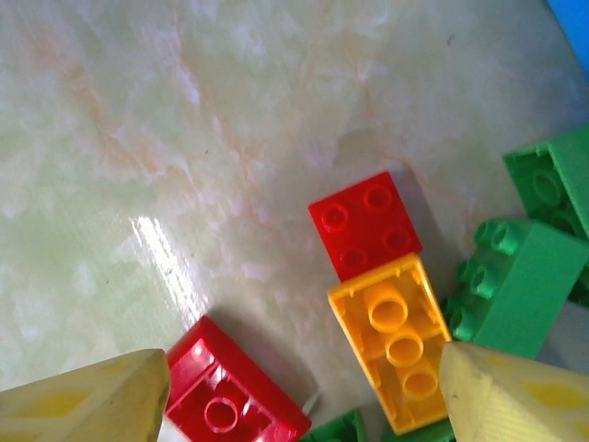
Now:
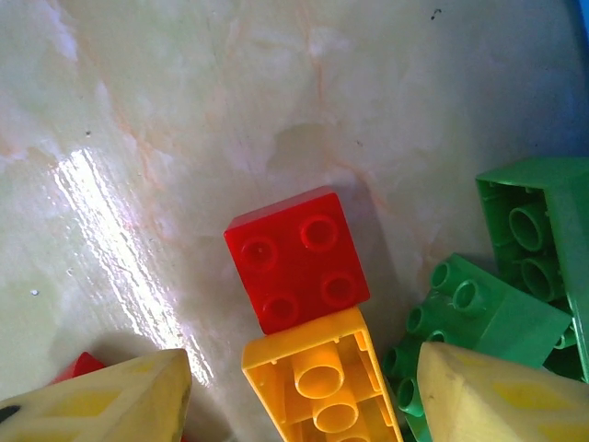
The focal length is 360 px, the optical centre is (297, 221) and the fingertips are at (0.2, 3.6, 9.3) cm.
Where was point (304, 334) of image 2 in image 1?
[372, 273]
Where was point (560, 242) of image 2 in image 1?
[573, 190]
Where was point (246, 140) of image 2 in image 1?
[316, 146]
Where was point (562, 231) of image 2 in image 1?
[575, 182]
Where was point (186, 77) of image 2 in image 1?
[272, 106]
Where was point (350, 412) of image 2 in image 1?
[415, 346]
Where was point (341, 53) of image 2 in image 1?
[382, 76]
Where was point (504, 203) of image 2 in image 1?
[528, 172]
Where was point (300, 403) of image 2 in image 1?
[373, 341]
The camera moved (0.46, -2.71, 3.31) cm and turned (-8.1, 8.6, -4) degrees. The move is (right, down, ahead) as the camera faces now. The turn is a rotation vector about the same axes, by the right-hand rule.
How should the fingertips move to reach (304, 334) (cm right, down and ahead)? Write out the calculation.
Same point in image 1: (372, 273)
Lens distortion: small
Corrected for the turn = (372, 273) rotated by (8.1, -8.6, 4) degrees = (314, 224)
Shift in y = 224 - 334 = -110 px
Pixels from centre = 224 - 221 = 3 px
Depth = (focal length * move down - pixels from centre * move ahead) / shift = (360 * (-2.71) - 3 * 3.31) / (-110) = (-975.6 - 9.93) / (-110) = -985.53 / (-110) = 9.0 cm
Right of the camera = (x - centre x) * depth / focal length = (304 - 297) * 9.0 / 360 = 0.2 cm
Down from the camera = (y - centre y) * depth / focal length = (334 - 221) * 9.0 / 360 = 2.8 cm
From the fingertips = (right, down, depth) - fingertips = (0.2, 2.8, 9.0) - (0.2, 3.6, 9.3) = (0.0, -0.8, -0.3) cm
If I closed now, would that point be between the fingertips? yes
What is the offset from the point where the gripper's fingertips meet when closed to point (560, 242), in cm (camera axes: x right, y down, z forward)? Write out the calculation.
Same point in image 1: (573, 190)
Lens distortion: small
Corrected for the turn = (573, 190) rotated by (8.1, -8.6, 4) degrees = (502, 159)
Shift in y = 159 - 242 = -83 px
Pixels from centre = 159 - 221 = -62 px
Depth = (focal length * move down - pixels from centre * move ahead) / shift = (360 * (-2.71) - (-62) * 3.31) / (-83) = (-975.6 - (-205.22)) / (-83) = -770.38 / (-83) = 9.3 cm
Right of the camera = (x - centre x) * depth / focal length = (560 - 297) * 9.3 / 360 = 6.8 cm
Down from the camera = (y - centre y) * depth / focal length = (242 - 221) * 9.3 / 360 = 0.5 cm
From the fingertips = (right, down, depth) - fingertips = (6.8, 0.5, 9.3) - (0.2, 3.6, 9.3) = (6.6, -3.1, 0.0) cm
If I closed now, would that point be between the fingertips? no
